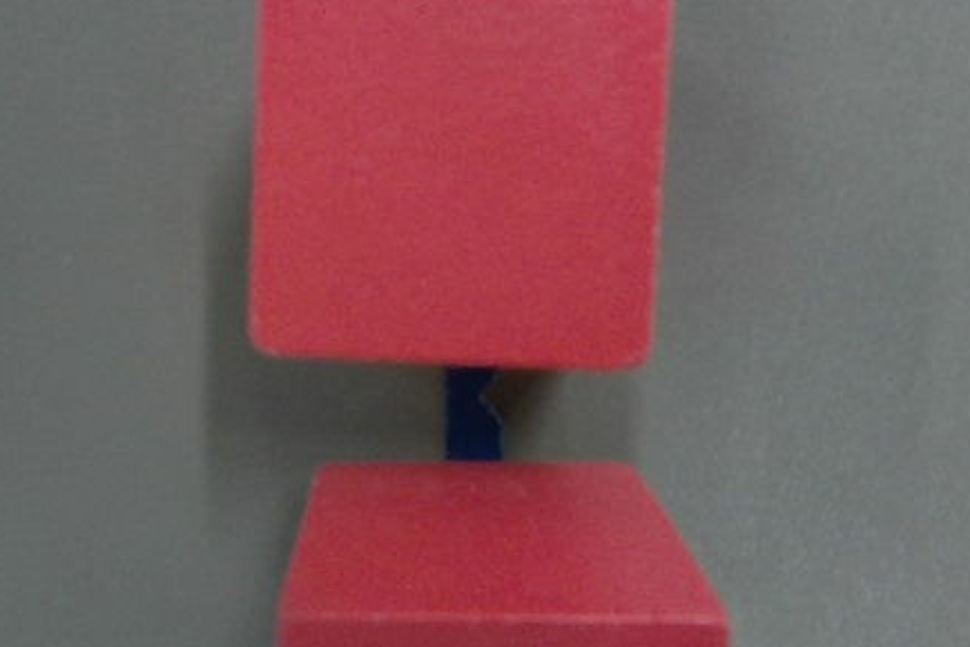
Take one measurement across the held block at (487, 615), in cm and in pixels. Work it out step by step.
Real size ≈ 5.0 cm
Edges: (279, 615), (725, 615)
Size in the image = 725 - 279 = 446 px
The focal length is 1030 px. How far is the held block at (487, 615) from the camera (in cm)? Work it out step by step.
Distance from the camera = focal length · real size / size in the image = 1030 · 5.0 / 446 = 11.5 cm
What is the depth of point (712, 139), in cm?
17.6
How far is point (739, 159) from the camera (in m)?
0.176
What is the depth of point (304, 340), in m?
0.132
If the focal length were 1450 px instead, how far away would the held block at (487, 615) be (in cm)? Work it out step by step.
Distance from the camera = focal length · real size / size in the image = 1450 · 5.0 / 446 = 16.3 cm
